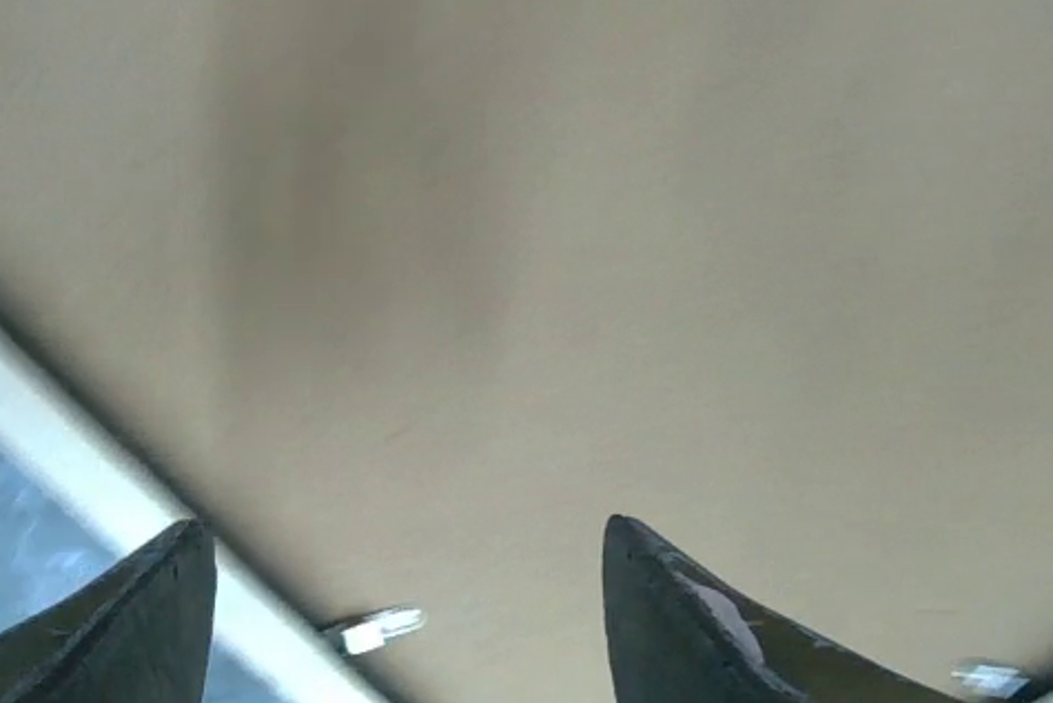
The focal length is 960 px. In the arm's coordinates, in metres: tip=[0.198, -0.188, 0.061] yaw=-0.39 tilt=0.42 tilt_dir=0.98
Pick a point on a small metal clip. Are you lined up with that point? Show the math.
Small metal clip: at (358, 633)
Going straight down, the gripper lands at: (381, 385)
Gap right in the image: about -0.007 m
Gap up in the image: about -0.064 m
Image right, in the arm's axes = (cos(yaw), sin(yaw)) = (cos(-0.39), sin(-0.39)) = (0.925, -0.380)
Image up, in the arm's axes = (-sin(yaw), cos(yaw)) = (0.380, 0.925)
Move = gap right * image right + gap up * image up = -0.007 * (0.925, -0.380) + (-0.064) * (0.380, 0.925) = (-0.031, -0.057) m
Goal = tip + move = (0.198, -0.188) + (-0.031, -0.057) = (0.167, -0.245) m
Length of the move = sqrt((-0.031)^2 + (-0.057)^2) = 0.065 m
Lined up (within 0.02 m)? 0.065 >= 0.02, so no
